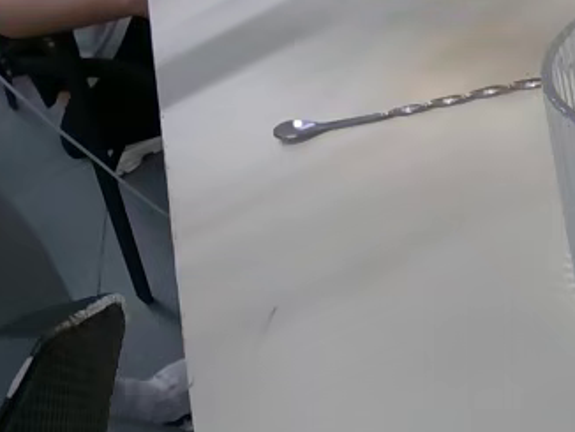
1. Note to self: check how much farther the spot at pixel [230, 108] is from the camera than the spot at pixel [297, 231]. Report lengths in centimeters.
9.7 centimetres more distance.
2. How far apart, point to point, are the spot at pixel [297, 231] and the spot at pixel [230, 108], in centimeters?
That's roughly 12.8 centimetres.
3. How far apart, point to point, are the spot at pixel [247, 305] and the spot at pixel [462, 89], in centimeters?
About 15.9 centimetres.
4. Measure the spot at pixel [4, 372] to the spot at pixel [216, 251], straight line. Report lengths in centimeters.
Around 28.2 centimetres.
